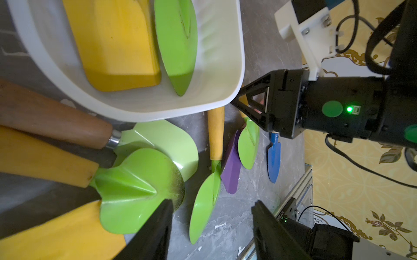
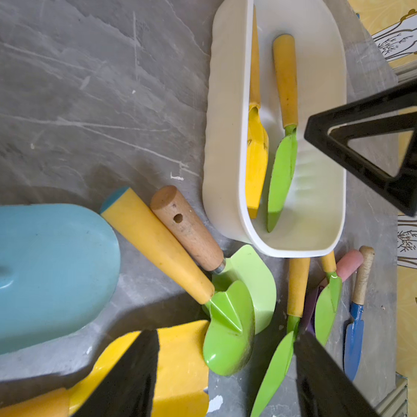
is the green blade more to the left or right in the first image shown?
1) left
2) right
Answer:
1) left
